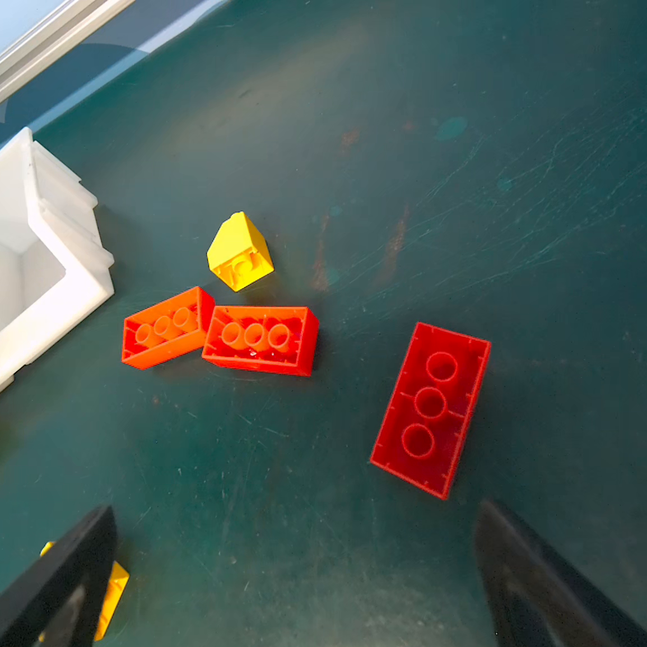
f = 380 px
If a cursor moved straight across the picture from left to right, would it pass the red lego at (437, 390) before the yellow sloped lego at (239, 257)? No
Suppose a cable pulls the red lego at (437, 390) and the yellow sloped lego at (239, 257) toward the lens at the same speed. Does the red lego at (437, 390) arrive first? Yes
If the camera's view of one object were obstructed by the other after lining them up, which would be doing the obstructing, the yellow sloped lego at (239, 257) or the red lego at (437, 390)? The red lego
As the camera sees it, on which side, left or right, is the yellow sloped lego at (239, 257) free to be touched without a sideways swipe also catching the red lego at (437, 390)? Left
